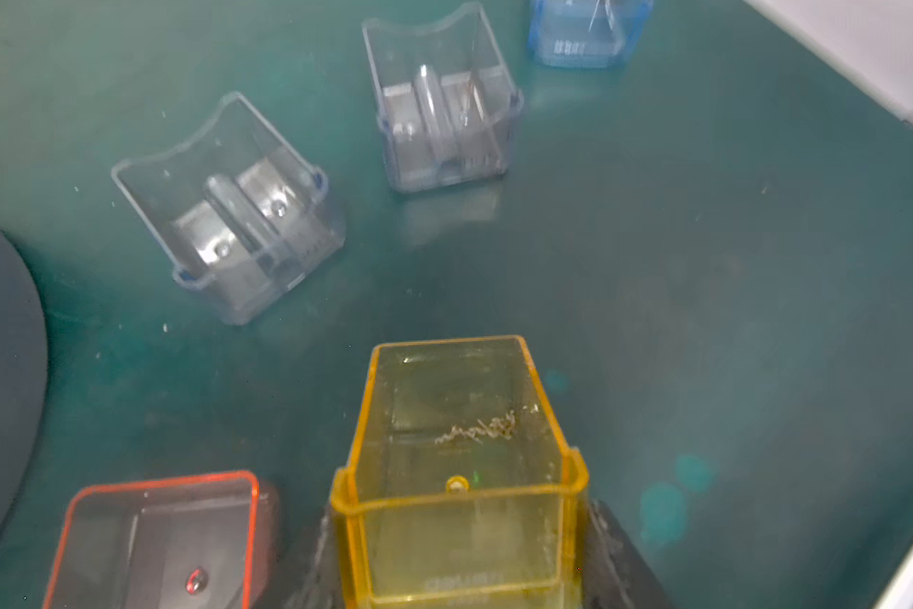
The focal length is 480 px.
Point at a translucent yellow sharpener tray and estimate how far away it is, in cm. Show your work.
Pixel: (431, 549)
Opposite edges: (331, 499), (587, 472)
Size in pixels = √((587 − 331)² + (499 − 472)²) = 257 px
Real size ≈ 4.7 cm
Depth = focal length × real size ÷ size in pixels = 480 × 4.7 ÷ 257 = 8.8 cm
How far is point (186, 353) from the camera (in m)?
0.178
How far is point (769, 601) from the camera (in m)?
0.157
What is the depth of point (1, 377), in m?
0.151
